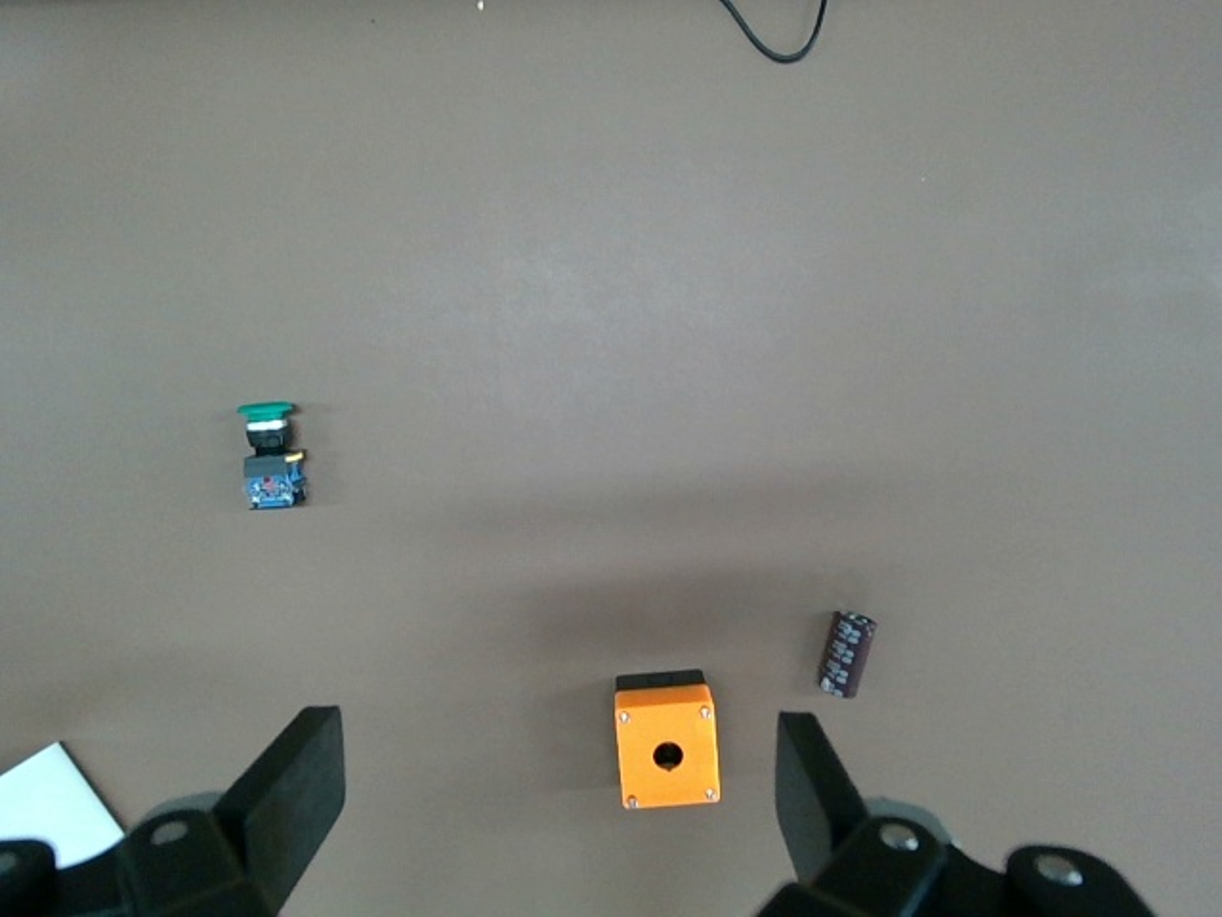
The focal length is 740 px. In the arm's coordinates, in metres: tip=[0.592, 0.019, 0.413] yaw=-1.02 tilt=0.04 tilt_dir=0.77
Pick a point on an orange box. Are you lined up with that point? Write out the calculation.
Orange box: at (663, 707)
Spot straight below the gripper: (602, 497)
Gap right in the picture ≈ 0.043 m
Gap up in the picture ≈ -0.147 m
Picture right, in the arm's axes = (cos(yaw), sin(yaw)) = (cos(-1.02), sin(-1.02)) = (0.523, -0.852)
Picture up, in the arm's axes = (-sin(yaw), cos(yaw)) = (0.852, 0.523)
Move = gap right × picture right + gap up × picture up = 0.043 × (0.523, -0.852) + (-0.147) × (0.852, 0.523) = (-0.103, -0.114) m
Target = tip + move = (0.592, 0.019) + (-0.103, -0.114) = (0.489, -0.095) m
Length of the move = √((-0.103)² + (-0.114)²) = 0.154 m
Lined up (within 0.02 m)? 0.154 ≥ 0.02, so no
